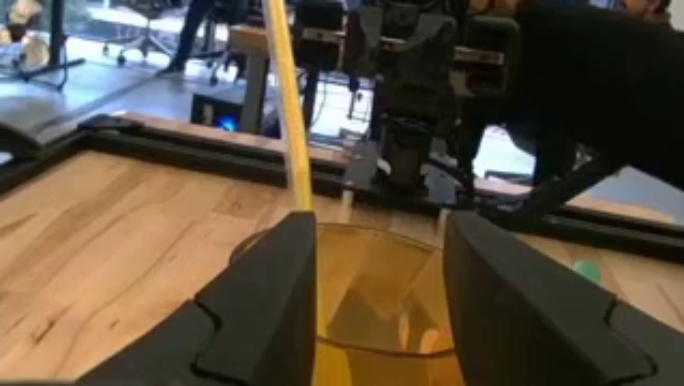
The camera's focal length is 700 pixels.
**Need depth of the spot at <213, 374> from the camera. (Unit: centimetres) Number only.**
6.1

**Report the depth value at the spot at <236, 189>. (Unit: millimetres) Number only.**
753

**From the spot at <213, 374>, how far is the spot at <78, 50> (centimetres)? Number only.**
505.5

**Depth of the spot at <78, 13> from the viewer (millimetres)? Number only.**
4617

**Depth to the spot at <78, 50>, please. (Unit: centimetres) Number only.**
467.2

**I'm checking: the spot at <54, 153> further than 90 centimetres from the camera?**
No

